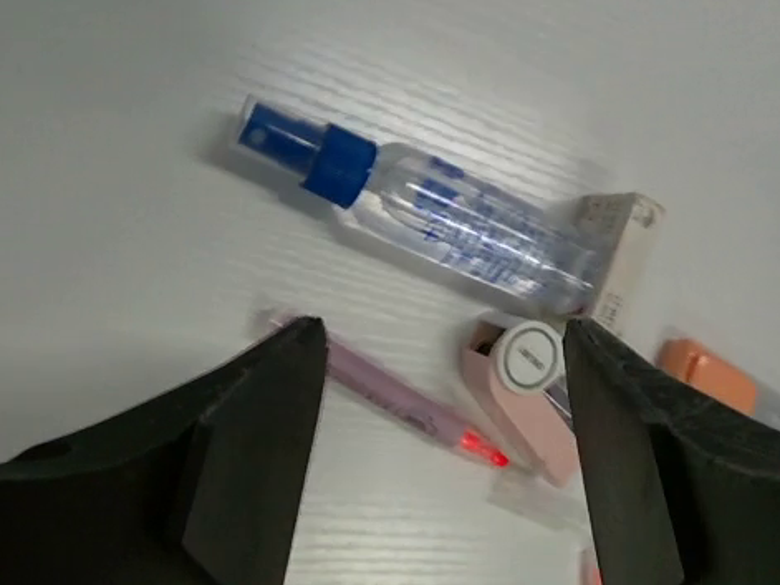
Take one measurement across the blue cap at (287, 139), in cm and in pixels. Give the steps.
Actual size ≈ 3.7 cm
Edges: (244, 118), (366, 179)
Apparent size = √((366 − 244)² + (179 − 118)²) = 136 px
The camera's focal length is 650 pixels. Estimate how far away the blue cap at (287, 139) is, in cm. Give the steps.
Depth = focal length × actual size / apparent size = 650 × 3.7 / 136 = 17.7 cm
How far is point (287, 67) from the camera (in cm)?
20.3
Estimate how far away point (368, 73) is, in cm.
21.5
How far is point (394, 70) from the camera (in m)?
0.22
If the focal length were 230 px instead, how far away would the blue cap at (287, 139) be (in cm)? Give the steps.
Depth = focal length × actual size / apparent size = 230 × 3.7 / 136 = 6.3 cm
